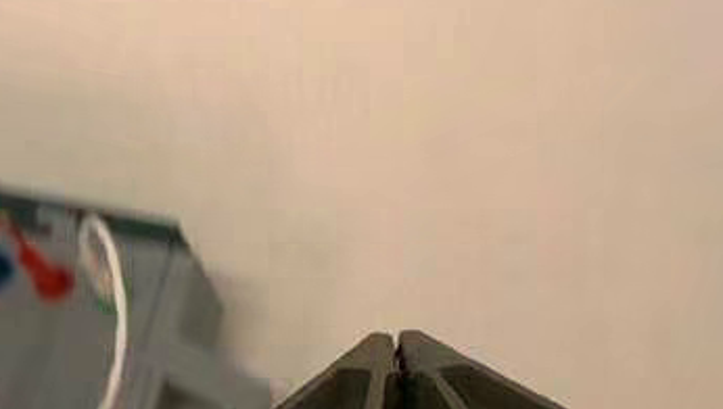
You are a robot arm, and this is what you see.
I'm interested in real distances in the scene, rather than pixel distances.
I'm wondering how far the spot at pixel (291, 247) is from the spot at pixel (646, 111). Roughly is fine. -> My estimate is 19 centimeters.
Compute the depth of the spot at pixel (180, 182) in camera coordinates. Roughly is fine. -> Around 43 centimeters.
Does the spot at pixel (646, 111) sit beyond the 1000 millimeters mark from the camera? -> No
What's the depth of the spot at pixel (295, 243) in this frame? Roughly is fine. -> Maybe 42 centimeters.
